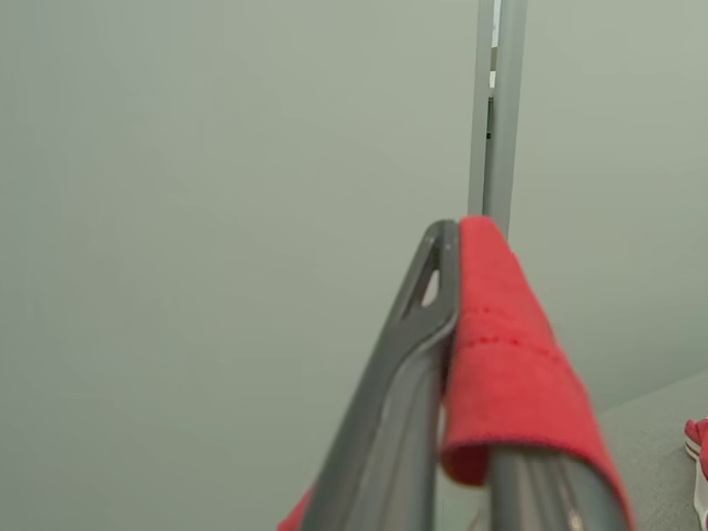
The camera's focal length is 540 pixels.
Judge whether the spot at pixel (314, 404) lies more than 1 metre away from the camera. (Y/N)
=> N
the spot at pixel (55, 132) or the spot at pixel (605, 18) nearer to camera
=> spot at pixel (55, 132)
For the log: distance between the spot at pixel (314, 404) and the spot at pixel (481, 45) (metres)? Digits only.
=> 0.568
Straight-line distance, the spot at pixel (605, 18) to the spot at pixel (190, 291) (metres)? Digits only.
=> 0.776
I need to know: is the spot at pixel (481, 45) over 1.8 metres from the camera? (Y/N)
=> N
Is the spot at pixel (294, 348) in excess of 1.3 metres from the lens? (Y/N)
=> N
